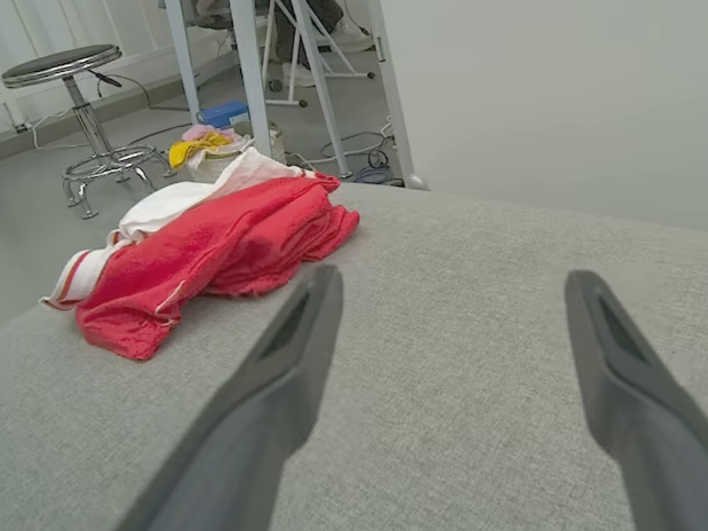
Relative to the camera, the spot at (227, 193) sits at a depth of 44 cm.
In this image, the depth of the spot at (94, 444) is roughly 34 cm.
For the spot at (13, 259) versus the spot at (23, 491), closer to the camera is the spot at (23, 491).
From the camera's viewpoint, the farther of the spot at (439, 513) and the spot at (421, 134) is the spot at (421, 134).
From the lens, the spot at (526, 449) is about 25 cm away.
